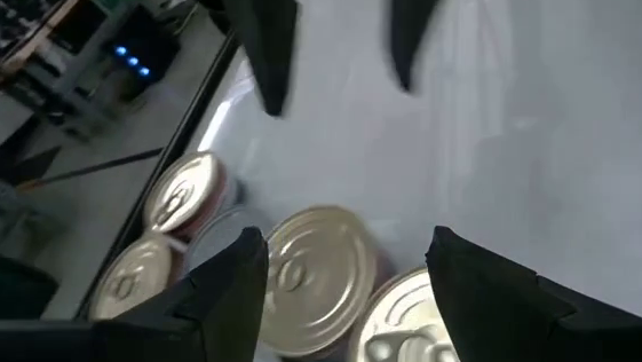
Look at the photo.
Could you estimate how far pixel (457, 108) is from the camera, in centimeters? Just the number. 27.7
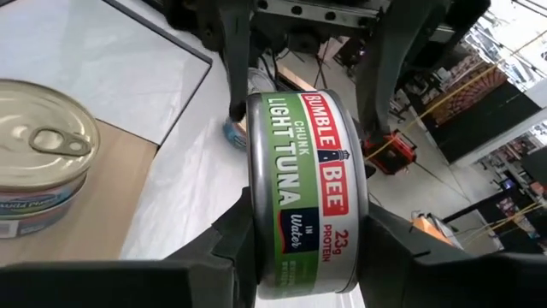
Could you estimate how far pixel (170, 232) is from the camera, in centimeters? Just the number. 33.4
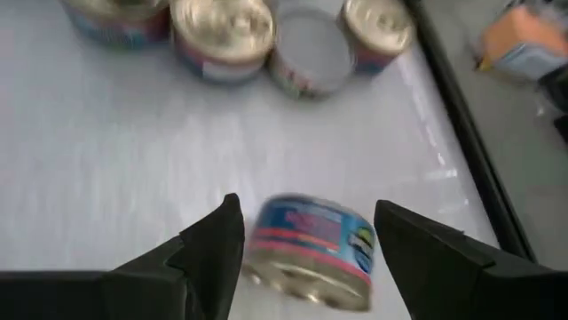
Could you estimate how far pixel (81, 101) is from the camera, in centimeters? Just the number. 21.4
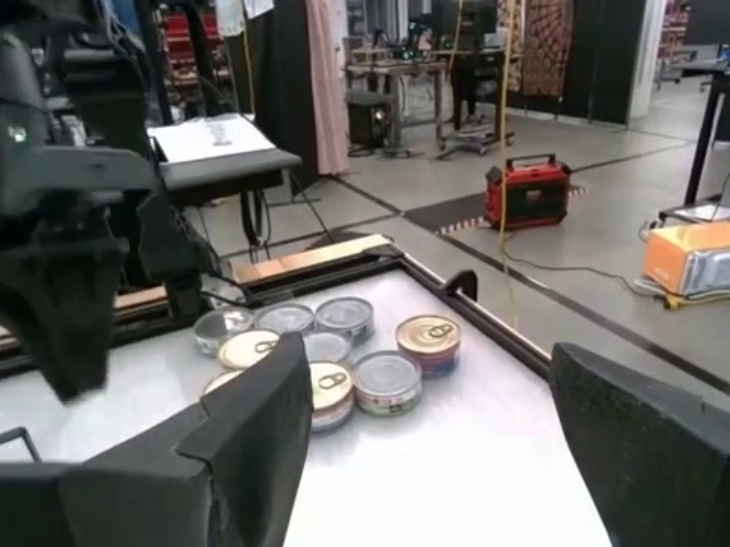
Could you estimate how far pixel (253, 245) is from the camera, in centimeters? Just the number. 161.8
